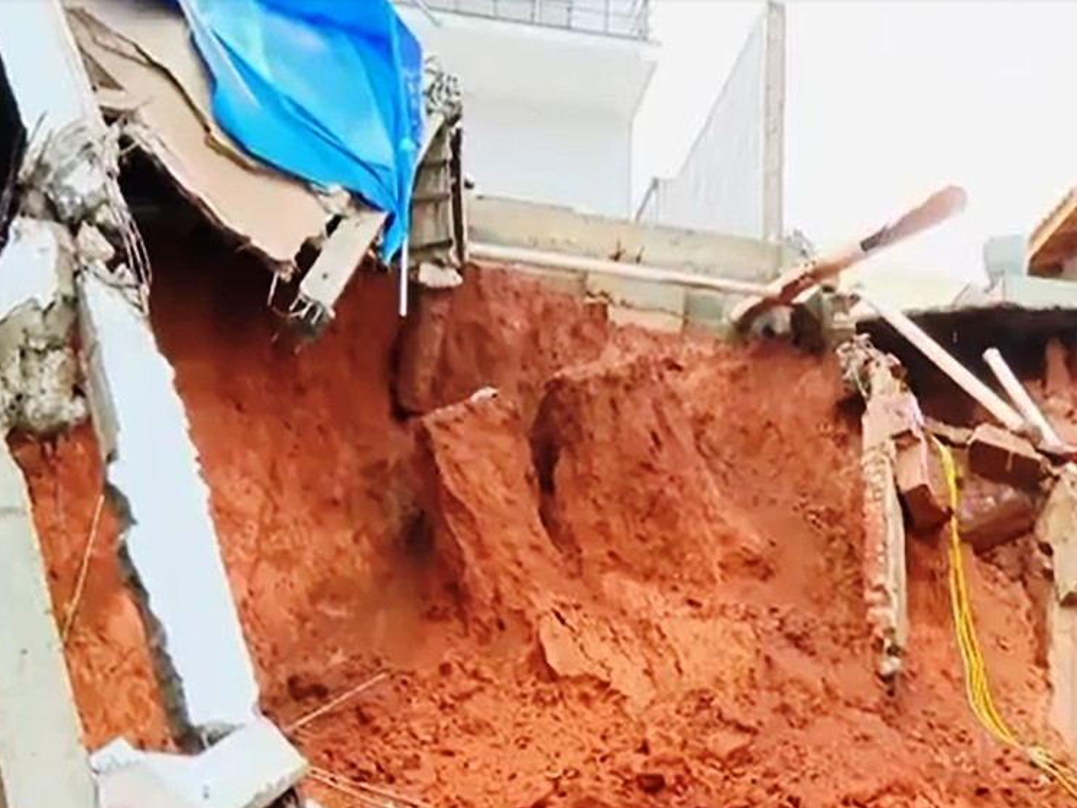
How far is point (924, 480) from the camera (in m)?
7.246
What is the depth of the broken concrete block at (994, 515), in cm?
764.8
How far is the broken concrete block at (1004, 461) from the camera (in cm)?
760.2
